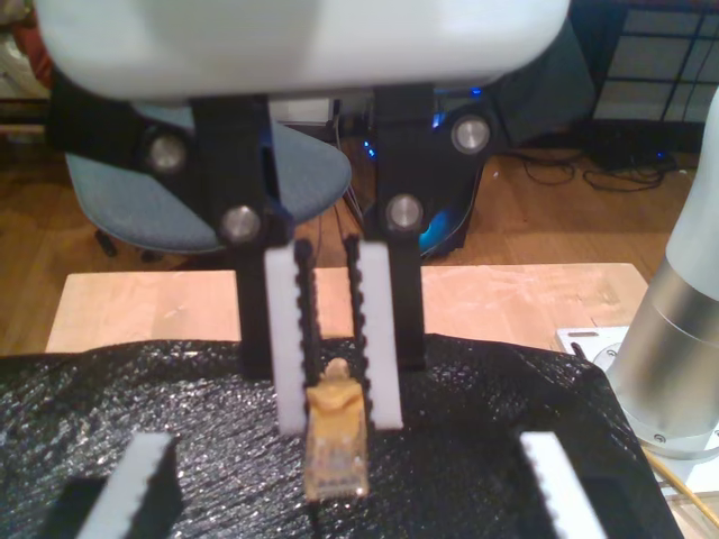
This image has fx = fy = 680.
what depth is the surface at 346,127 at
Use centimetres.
225
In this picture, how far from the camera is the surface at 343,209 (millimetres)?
2261
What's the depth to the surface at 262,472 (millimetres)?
436
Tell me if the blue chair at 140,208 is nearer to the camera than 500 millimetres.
no
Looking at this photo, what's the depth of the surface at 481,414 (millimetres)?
486
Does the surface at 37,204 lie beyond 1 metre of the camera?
yes
